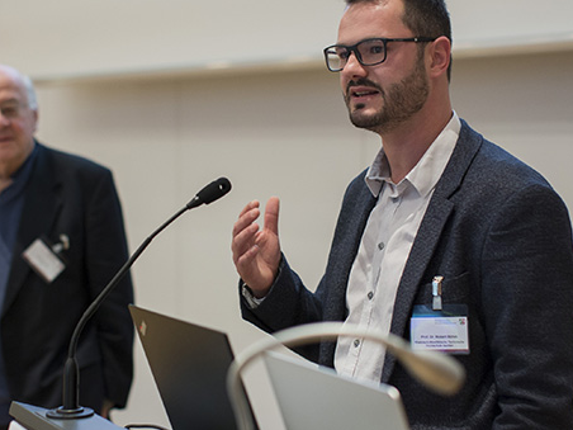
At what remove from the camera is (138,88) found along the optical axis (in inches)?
177

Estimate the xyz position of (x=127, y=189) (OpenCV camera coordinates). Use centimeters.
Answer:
(-76, -12, 458)

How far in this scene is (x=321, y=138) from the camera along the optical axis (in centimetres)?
371

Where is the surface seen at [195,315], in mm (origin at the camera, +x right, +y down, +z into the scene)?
(-405, 447, 4271)

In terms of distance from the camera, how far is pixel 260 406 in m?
3.96

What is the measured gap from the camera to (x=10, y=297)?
283 centimetres

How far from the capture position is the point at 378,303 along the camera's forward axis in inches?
68.5

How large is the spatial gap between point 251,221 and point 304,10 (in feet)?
6.43

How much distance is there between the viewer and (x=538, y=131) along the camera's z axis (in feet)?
9.98

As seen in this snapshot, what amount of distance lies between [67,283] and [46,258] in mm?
101

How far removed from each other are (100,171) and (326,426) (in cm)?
200

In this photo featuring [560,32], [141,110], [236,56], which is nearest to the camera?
[560,32]

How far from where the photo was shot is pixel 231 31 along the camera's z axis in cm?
380

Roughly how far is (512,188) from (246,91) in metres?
2.53

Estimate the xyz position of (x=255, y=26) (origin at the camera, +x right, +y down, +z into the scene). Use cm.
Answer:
(-12, -73, 369)

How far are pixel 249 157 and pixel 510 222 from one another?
8.29 ft

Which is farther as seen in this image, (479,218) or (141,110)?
(141,110)

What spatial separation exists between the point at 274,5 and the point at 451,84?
0.80 meters

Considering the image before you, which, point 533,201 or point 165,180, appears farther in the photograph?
point 165,180

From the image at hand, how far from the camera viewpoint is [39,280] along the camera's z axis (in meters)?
2.85

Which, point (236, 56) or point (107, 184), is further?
point (236, 56)

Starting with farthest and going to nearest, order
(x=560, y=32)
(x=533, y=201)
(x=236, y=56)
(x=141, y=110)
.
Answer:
(x=141, y=110) → (x=236, y=56) → (x=560, y=32) → (x=533, y=201)

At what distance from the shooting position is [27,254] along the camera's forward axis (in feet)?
9.29
